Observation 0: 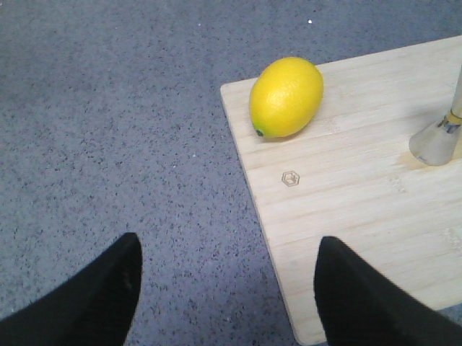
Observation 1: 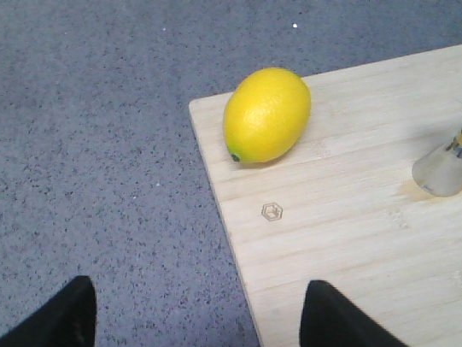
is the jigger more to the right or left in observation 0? right
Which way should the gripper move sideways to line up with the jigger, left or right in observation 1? right
